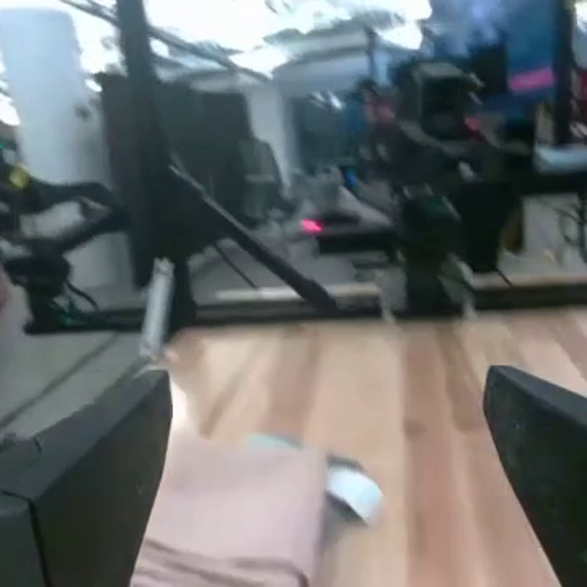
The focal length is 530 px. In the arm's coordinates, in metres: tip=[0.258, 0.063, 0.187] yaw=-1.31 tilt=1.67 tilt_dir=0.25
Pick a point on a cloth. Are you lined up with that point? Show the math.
Cloth: at (235, 524)
Going straight down, the gripper lands: below the image
Error right in the image ≈ -0.048 m
Error up in the image ≈ 0.181 m
Image right, in the arm's axes = (cos(yaw), sin(yaw)) = (cos(-1.31), sin(-1.31)) = (0.258, -0.966)
Image up, in the arm's axes = (-sin(yaw), cos(yaw)) = (0.966, 0.258)
Move = error right × image right + error up × image up = -0.048 × (0.258, -0.966) + 0.181 × (0.966, 0.258) = (0.162, 0.093) m
Goal = tip + move = (0.258, 0.063) + (0.162, 0.093) = (0.420, 0.156) m
Distance to move = √(0.162² + 0.093²) = 0.187 m
Lined up (within 0.02 m)? 0.187 ≥ 0.02, so no
